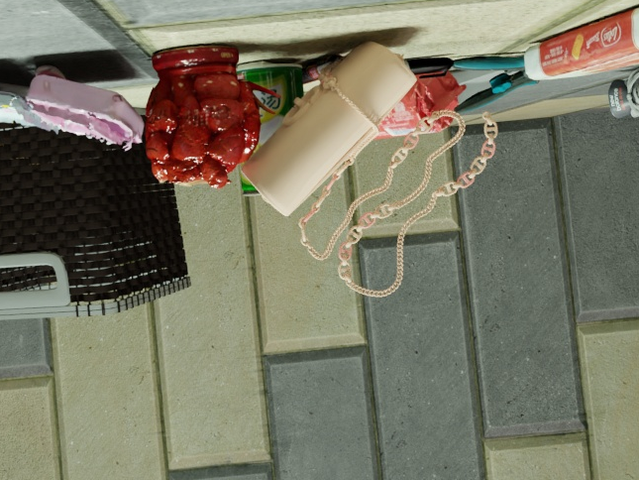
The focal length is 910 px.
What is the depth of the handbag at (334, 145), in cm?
75.6
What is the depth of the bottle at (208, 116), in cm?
72.6
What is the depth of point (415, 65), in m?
0.918
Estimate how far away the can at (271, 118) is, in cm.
84.7
